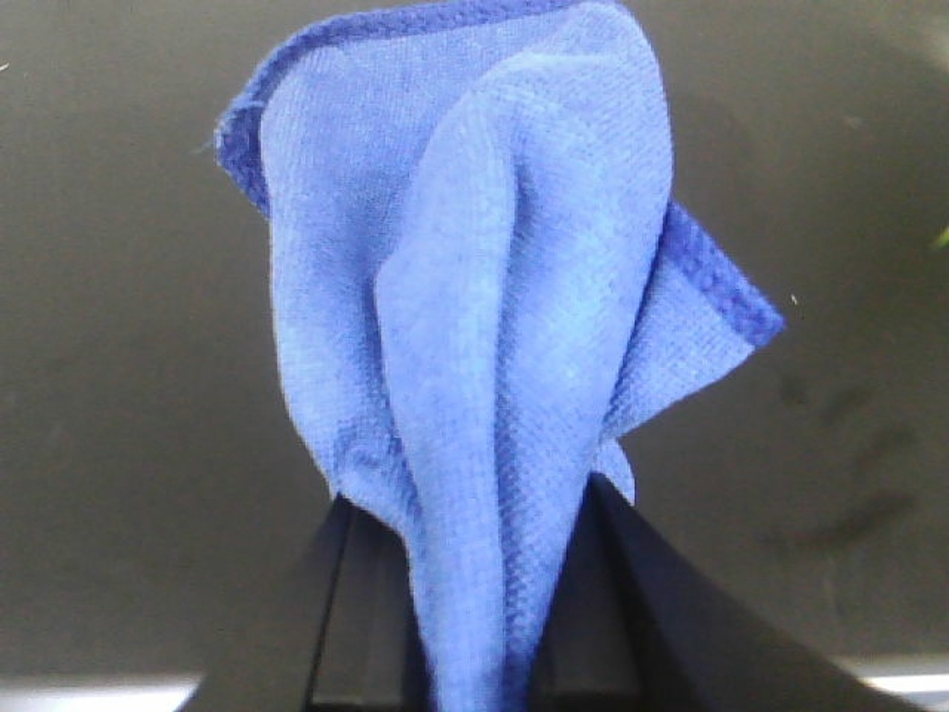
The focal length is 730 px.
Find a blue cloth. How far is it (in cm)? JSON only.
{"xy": [498, 295], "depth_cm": 10.0}
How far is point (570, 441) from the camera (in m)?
0.098
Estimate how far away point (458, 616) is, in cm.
8.3
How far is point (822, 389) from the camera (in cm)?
44.1
